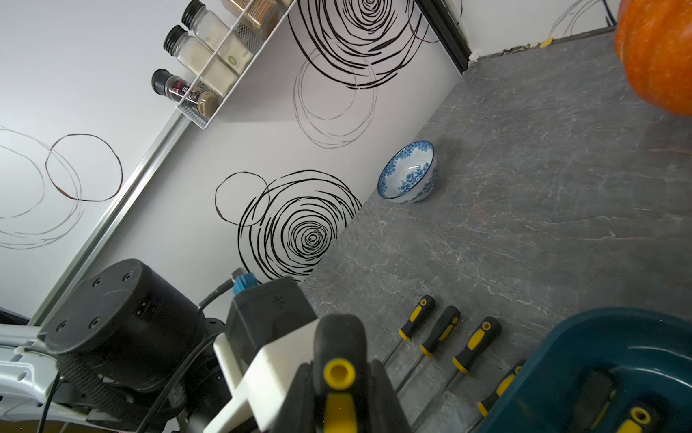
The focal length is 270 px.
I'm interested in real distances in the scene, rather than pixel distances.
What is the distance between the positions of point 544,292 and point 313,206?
490 millimetres

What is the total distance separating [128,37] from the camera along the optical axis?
457 mm

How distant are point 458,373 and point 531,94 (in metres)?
0.403

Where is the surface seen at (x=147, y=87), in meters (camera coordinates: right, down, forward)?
(-0.360, -0.217, 0.485)

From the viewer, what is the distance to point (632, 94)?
1.050ft

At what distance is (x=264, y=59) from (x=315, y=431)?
600 mm

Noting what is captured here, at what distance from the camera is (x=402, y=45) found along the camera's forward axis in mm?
625

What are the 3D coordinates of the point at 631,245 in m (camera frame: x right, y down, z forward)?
(0.252, 0.024, 0.247)

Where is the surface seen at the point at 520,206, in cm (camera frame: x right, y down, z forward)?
(21.7, -1.2, 34.4)

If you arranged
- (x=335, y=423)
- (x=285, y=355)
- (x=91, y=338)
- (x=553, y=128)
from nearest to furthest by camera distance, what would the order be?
(x=335, y=423) → (x=285, y=355) → (x=91, y=338) → (x=553, y=128)

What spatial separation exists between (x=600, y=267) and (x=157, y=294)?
357 mm

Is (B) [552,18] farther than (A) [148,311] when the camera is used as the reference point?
Yes

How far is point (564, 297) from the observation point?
0.260 metres

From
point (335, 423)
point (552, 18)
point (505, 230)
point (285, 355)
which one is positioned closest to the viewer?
point (335, 423)

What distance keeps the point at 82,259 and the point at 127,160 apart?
0.673 feet

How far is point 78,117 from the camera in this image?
0.466 meters

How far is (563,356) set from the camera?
198mm

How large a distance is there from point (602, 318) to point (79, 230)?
77.3 cm

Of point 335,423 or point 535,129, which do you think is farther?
point 535,129

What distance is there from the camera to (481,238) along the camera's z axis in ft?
1.180

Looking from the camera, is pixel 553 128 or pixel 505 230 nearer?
pixel 505 230

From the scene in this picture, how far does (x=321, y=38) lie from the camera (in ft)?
1.857

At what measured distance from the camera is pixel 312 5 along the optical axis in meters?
0.542
